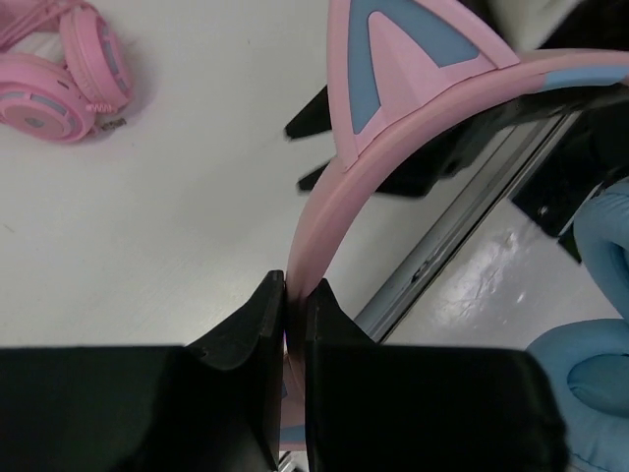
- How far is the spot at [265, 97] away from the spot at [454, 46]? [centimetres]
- ~44 cm
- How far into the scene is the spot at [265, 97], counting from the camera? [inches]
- ~20 in
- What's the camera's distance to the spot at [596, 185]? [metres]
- ~0.48 m
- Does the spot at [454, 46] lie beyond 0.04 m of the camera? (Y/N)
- Y
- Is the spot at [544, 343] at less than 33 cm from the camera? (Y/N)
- Y
